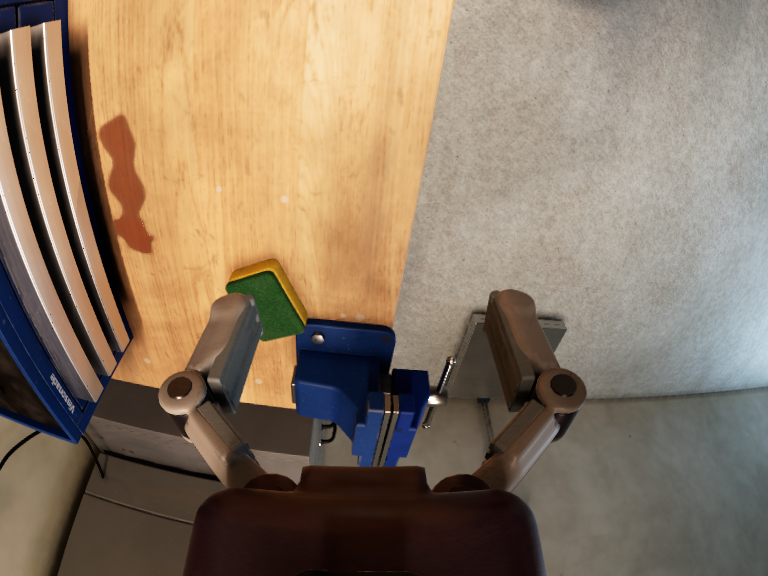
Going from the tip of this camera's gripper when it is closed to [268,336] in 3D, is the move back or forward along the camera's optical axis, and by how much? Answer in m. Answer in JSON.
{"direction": "forward", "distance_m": 0.354}

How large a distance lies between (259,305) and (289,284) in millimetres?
43

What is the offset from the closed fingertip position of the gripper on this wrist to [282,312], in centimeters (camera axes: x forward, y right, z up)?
(33.0, -11.4, -2.2)

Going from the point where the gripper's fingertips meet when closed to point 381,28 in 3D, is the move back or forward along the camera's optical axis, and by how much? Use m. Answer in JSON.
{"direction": "forward", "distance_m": 0.173}

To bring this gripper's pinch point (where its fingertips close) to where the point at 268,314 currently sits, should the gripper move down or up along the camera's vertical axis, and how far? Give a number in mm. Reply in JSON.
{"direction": "down", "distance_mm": 24}

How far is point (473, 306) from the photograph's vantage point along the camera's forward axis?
165.0cm

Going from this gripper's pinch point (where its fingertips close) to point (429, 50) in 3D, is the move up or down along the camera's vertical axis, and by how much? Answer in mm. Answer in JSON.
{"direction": "up", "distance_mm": 217}

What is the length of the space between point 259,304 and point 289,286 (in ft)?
0.135

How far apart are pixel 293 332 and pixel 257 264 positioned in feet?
0.307

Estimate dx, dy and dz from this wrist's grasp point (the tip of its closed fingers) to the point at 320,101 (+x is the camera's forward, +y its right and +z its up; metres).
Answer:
(0.215, -0.055, 0.178)

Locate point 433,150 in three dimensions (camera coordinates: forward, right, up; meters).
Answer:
(1.236, 0.162, 0.449)

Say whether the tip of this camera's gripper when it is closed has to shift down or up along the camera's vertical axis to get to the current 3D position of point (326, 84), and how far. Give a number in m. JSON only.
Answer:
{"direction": "up", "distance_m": 0.191}

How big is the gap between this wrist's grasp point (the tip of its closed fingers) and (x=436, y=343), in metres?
1.701

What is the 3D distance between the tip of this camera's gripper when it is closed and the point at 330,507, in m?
0.072

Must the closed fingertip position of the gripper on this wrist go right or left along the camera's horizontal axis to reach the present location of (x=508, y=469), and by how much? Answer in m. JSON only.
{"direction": "right", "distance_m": 0.029}

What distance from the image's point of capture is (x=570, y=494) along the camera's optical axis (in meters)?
1.614

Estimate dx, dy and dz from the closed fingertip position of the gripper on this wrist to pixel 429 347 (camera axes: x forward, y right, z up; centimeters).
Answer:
(168.1, 21.3, -26.7)

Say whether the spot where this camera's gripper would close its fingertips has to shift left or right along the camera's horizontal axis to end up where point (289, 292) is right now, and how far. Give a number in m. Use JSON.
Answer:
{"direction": "left", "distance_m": 0.106}

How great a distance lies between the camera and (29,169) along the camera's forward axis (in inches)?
9.39

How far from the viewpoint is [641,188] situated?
1290 millimetres
